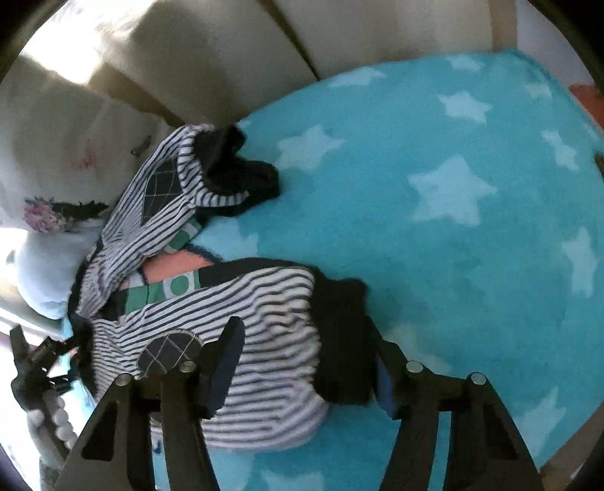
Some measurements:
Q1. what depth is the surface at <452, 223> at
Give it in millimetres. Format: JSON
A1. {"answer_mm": 114}

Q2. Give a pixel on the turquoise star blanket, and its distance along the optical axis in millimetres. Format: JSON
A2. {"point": [453, 189], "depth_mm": 119}

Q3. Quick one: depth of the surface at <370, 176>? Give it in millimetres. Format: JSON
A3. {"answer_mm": 144}

